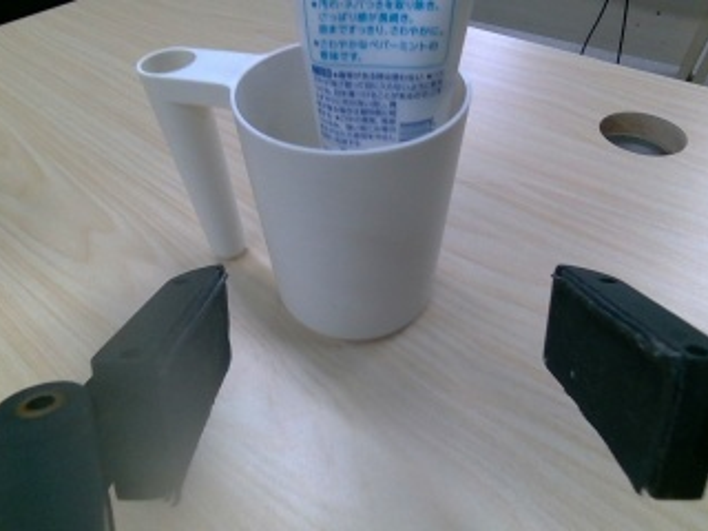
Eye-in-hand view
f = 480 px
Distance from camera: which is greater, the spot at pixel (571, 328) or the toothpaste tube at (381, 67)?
The toothpaste tube at (381, 67)

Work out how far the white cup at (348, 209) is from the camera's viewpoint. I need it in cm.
14.4 cm

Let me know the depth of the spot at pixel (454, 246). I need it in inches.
9.4 in

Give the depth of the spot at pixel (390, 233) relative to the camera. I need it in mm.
155 mm

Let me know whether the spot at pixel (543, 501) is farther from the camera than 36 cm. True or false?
False

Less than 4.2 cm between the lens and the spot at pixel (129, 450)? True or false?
False

